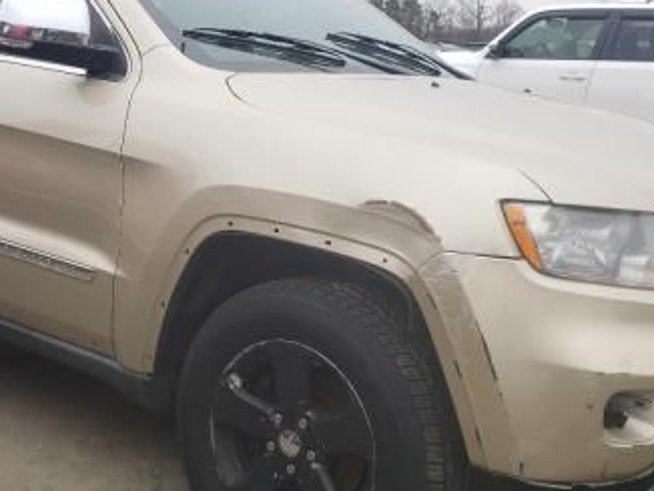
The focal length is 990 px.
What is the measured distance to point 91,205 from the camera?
281cm

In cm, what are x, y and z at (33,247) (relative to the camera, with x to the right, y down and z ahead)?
(-89, 1, 295)

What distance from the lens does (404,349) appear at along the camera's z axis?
2.25 meters

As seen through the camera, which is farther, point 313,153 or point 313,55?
point 313,55

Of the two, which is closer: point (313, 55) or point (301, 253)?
point (301, 253)

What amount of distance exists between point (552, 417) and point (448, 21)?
35626 mm

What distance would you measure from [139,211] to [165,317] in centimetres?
30

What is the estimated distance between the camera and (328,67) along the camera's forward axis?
10.0ft

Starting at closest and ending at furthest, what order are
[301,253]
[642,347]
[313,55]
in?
[642,347], [301,253], [313,55]

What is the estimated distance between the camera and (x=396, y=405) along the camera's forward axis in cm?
221

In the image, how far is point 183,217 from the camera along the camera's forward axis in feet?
8.48

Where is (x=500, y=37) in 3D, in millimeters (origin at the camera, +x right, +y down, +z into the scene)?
(1771, -2138, 10526)

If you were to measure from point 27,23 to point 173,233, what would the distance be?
703 millimetres

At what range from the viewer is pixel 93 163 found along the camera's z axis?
280 centimetres

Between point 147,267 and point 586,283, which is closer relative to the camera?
point 586,283

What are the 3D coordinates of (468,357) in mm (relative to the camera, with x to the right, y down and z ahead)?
(299, 240, 2133)

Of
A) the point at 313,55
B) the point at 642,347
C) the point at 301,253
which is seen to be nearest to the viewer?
the point at 642,347

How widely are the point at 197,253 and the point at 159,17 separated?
2.55 feet

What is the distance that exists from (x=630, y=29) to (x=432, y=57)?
21.6 feet

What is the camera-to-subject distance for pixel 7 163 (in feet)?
9.93

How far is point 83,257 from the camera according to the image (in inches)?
112

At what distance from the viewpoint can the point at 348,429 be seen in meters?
2.31

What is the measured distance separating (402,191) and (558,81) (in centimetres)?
818
